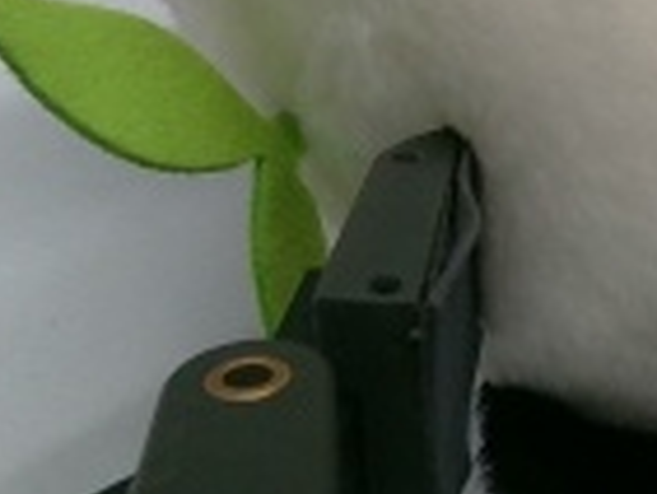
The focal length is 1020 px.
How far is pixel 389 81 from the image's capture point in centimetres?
9.6

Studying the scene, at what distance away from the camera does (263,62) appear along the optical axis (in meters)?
0.107

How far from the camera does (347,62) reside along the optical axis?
0.099m

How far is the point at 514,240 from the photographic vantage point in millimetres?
94

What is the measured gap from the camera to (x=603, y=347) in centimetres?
9.5

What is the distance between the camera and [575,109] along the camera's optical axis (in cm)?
8.9

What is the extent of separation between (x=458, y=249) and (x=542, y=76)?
0.065 feet

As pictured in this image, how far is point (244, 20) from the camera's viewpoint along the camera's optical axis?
0.340 ft

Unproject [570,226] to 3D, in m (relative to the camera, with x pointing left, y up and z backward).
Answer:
(-0.022, 0.002, -0.091)

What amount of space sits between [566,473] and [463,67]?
45mm

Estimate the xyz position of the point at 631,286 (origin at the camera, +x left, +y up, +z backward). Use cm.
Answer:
(-2.8, -0.4, -9.1)

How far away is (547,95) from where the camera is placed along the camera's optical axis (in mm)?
88

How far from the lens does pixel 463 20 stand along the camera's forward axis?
9.2cm

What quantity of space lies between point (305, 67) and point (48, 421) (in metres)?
0.074

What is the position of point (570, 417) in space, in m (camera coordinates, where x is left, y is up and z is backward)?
(-0.025, -0.018, -0.103)

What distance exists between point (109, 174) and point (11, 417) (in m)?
0.041
